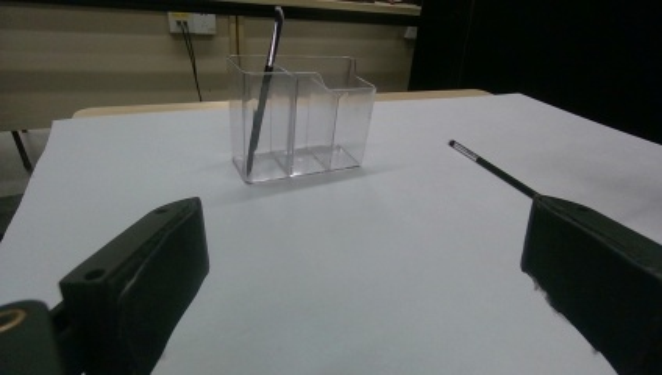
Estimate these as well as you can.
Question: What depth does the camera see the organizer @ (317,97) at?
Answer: The camera is 293 millimeters from the organizer @ (317,97).

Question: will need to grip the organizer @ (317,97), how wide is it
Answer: Close to 130 millimeters.

